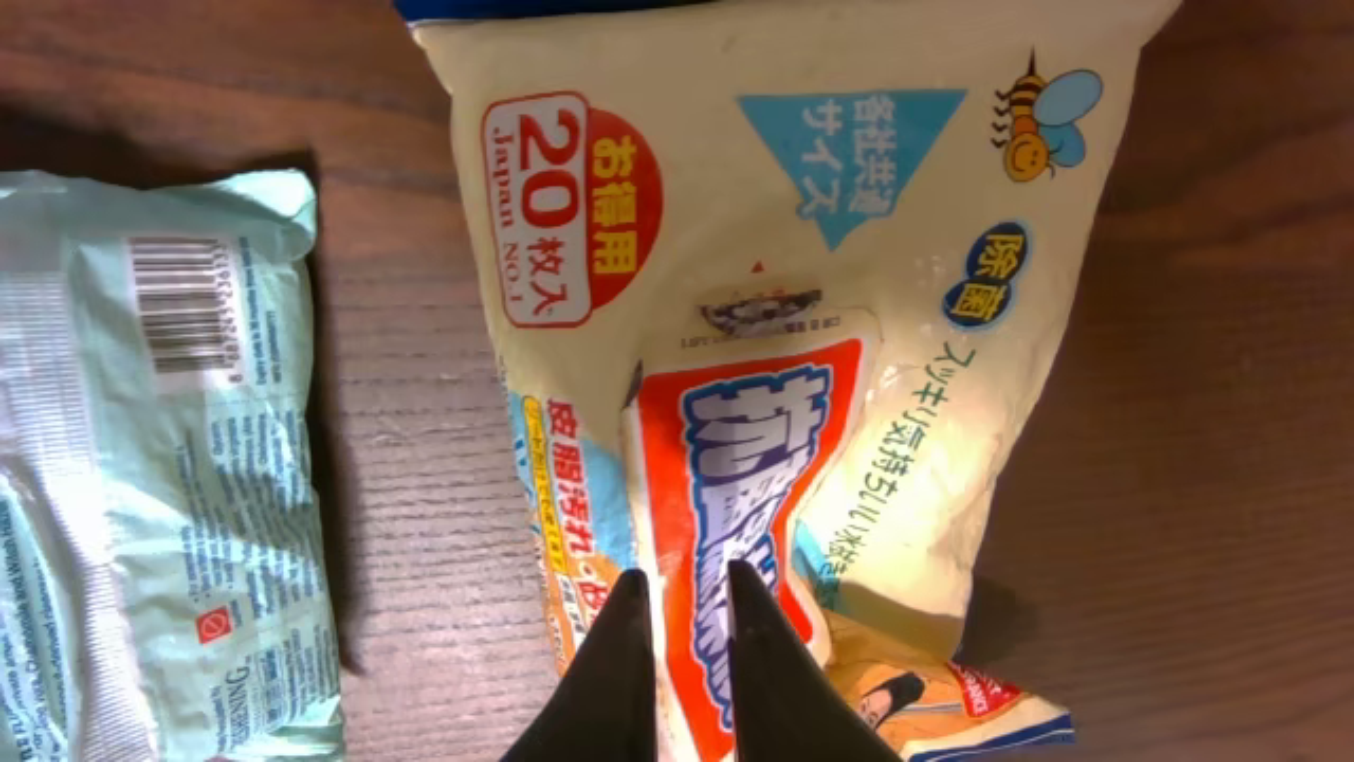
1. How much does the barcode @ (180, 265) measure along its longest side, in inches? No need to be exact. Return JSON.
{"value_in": 1}
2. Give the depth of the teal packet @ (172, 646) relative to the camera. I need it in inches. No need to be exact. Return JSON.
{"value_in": 5}
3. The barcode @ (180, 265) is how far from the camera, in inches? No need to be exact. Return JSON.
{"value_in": 5}
